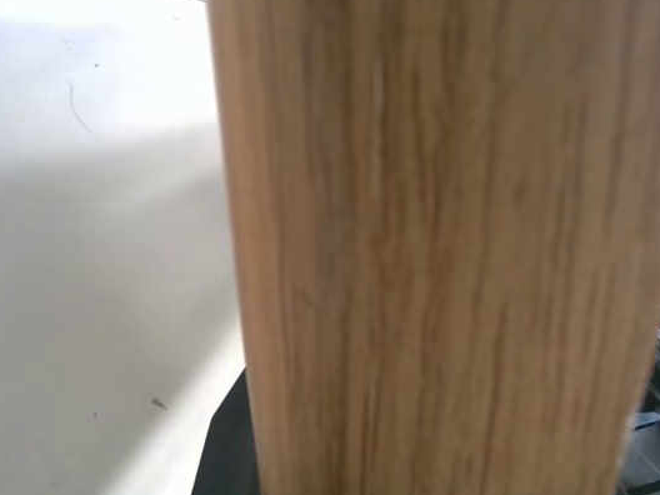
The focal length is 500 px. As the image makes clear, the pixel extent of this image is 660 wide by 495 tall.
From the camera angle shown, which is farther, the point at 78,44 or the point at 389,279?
the point at 78,44

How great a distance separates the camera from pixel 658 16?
0.134 ft

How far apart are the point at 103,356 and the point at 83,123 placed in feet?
0.38

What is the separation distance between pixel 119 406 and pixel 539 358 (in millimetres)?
162

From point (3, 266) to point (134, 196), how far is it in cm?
7.6

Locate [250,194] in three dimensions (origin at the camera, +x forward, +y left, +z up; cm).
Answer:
(4.9, 0.8, 0.5)

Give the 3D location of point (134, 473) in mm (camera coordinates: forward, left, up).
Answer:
(164, 67, -77)

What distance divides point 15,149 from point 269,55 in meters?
0.19

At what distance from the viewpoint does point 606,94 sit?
43mm

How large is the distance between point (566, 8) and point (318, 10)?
0.068ft

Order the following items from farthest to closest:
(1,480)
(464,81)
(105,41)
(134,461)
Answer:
(105,41) > (134,461) > (1,480) > (464,81)

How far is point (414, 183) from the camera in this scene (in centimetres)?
4.6

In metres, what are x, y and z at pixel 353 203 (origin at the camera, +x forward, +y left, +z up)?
(0.047, -0.002, 0.004)

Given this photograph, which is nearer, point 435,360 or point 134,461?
point 435,360

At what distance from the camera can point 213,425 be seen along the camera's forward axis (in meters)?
0.07

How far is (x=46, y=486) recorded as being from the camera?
0.14 metres

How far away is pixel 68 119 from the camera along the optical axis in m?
0.22

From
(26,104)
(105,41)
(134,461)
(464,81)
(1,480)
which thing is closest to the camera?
(464,81)

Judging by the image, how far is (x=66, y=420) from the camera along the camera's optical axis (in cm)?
15.7

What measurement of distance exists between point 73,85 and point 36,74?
0.058 ft

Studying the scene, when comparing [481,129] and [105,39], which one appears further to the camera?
[105,39]

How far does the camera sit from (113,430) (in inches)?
6.55

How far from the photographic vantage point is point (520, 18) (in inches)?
1.61
